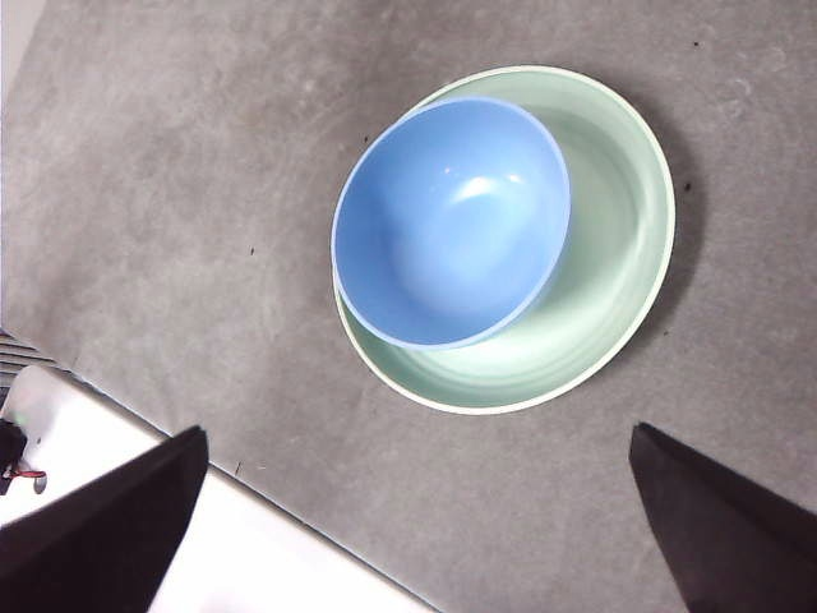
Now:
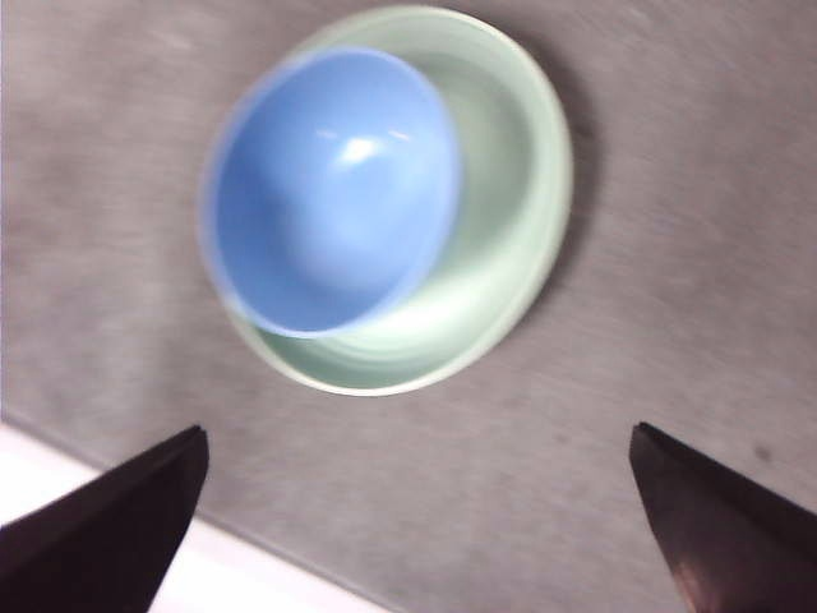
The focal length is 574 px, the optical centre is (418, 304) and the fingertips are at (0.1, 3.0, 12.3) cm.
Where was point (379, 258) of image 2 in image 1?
[485, 289]
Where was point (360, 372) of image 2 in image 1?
[457, 392]
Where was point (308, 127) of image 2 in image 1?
[429, 166]
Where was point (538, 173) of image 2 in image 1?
[642, 220]
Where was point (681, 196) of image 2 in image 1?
[784, 254]
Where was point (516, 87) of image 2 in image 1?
[625, 141]
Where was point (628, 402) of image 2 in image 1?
[725, 451]
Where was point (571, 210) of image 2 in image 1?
[672, 258]
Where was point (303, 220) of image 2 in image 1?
[414, 249]
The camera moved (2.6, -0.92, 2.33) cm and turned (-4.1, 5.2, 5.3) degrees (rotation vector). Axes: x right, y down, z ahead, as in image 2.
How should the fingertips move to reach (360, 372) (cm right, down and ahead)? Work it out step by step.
In image 1: (457, 392)
Lens distortion: small
Corrected for the turn = (457, 392) rotated by (4.1, -5.2, -5.3) degrees = (411, 349)
Parallax in x = 411 − 360 = 51 px
Pixels from centre = 411 − 418 = -7 px
Depth = (focal length × move right − pixels from centre × move ahead) / parallax = (574 × 2.6 − (-7) × 2.33) / 51 = (1492.4 − (-16.31)) / 51 = 1508.71 / 51 = 29.6 cm
Right of the camera = (x − centre x) × depth / focal length = (360 − 418) × 29.6 / 574 = -3.0 cm
Down from the camera = (y − centre y) × depth / focal length = (372 − 304) × 29.6 / 574 = 3.5 cm
Offset = (right, down, depth) − fingertips = (-3.0, 3.5, 29.6) − (0.1, 3.0, 12.3) = (-3.1, 0.5, 17.3) cm
Would closing now pinch that exact spot? no
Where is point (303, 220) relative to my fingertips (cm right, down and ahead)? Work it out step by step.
In image 1: (414, 249)
Lens distortion: small
Corrected for the turn = (414, 249) rotated by (4.1, -5.2, -5.3) degrees = (354, 210)
Parallax in x = 354 − 303 = 51 px
Pixels from centre = 354 − 418 = -64 px
Depth = (focal length × move right − pixels from centre × move ahead) / parallax = (574 × 2.6 − (-64) × 2.33) / 51 = (1492.4 − (-149.12)) / 51 = 1641.52 / 51 = 32.2 cm
Right of the camera = (x − centre x) × depth / focal length = (303 − 418) × 32.2 / 574 = -6.5 cm
Down from the camera = (y − centre y) × depth / focal length = (220 − 304) × 32.2 / 574 = -4.7 cm
Offset = (right, down, depth) − fingertips = (-6.5, -4.7, 32.2) − (0.1, 3.0, 12.3) = (-6.6, -7.7, 19.9) cm
Would closing now pinch that exact spot? no
